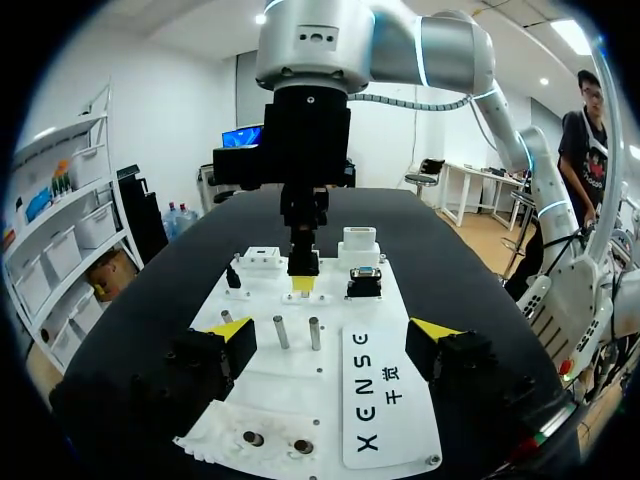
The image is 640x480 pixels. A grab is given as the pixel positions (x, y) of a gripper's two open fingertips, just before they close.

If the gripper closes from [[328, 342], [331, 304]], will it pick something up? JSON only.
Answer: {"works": false, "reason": "misses"}

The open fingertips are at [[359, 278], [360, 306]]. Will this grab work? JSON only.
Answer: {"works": true}

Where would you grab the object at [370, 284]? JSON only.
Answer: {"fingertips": [[333, 294], [391, 288]]}

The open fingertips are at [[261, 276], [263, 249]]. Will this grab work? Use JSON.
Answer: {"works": true}

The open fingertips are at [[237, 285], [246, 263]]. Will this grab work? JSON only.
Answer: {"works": false, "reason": "finger_hits_object"}

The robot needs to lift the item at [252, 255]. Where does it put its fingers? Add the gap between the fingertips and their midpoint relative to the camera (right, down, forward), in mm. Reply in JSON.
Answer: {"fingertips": [[236, 263], [290, 260]], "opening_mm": 88, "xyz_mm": [-105, 28, 317]}

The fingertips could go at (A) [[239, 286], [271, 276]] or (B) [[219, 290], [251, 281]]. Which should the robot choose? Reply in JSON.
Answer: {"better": "B", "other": "finger_hits_object"}

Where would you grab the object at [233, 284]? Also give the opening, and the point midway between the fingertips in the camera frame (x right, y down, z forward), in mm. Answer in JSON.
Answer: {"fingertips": [[218, 285], [253, 286]], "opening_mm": 50, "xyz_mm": [-122, 54, 250]}

